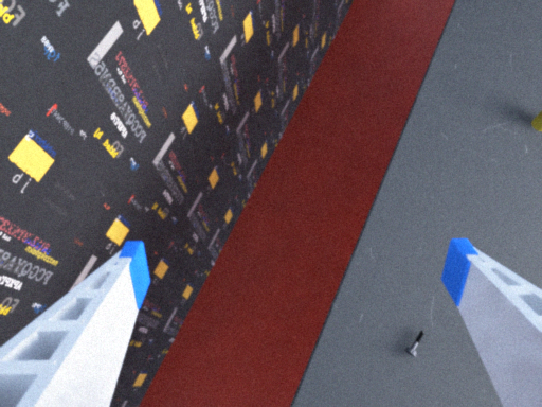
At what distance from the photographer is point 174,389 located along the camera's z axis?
37.74 inches

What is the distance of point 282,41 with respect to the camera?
2.986 feet

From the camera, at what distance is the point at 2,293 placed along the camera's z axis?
1.386ft

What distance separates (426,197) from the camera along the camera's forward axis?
0.425 meters

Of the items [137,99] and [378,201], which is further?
[137,99]

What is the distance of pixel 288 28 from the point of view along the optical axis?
3.000ft

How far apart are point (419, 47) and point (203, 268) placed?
0.969 m

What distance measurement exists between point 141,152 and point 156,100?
0.072m

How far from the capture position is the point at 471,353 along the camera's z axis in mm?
364

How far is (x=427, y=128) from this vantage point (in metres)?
0.457

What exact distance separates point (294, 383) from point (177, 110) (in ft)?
2.213

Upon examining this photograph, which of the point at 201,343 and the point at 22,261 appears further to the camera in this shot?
the point at 201,343

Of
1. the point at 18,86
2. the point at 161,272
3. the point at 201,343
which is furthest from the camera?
the point at 201,343

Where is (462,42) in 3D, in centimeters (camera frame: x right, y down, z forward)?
(23.2, -19.5, 50.2)

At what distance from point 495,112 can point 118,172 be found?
45.4cm

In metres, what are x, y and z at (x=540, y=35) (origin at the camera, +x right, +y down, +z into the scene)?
(0.326, -0.203, 0.501)

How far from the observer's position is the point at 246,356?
97.9 centimetres

